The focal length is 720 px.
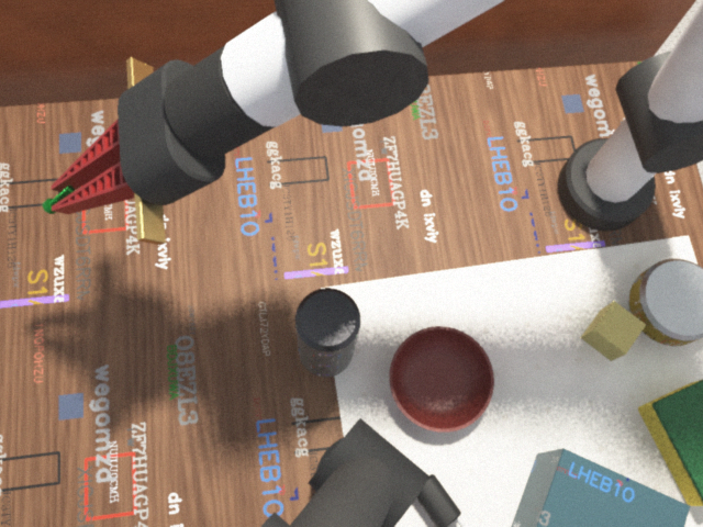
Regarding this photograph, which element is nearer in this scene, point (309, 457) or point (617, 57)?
point (309, 457)

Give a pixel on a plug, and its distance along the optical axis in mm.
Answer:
(438, 503), 641 mm

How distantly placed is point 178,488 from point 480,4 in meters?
0.503

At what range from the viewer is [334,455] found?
0.532 meters

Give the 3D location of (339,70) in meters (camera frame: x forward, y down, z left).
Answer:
(0.359, -0.096, 0.006)

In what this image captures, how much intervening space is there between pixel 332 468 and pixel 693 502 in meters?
0.363

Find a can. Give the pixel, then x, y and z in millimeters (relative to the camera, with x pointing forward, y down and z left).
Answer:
(327, 331), at (574, 54, 19)

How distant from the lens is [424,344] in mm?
700

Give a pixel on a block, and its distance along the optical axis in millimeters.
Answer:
[613,331], 685 millimeters

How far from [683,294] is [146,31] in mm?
596

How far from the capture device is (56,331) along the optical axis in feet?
2.294

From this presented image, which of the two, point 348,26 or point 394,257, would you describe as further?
point 394,257

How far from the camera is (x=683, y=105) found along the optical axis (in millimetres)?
555

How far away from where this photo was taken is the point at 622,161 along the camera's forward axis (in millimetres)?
665

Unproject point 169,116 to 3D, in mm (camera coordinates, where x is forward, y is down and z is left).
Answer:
(437, -88, 109)

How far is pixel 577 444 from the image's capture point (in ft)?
2.256

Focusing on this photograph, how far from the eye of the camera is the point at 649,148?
59.5cm

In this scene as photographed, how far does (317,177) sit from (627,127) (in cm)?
31.1

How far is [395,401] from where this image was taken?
666 mm
